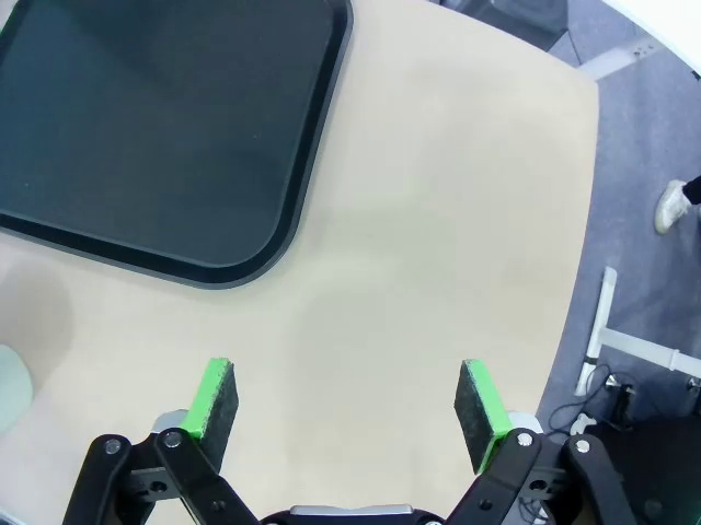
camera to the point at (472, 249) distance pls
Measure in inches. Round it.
12 in

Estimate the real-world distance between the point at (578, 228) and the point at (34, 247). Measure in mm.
477 mm

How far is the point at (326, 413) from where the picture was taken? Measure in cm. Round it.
30 cm

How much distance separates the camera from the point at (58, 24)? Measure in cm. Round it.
24 cm

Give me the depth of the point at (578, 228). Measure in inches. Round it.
12 in

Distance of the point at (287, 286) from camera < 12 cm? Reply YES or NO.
NO

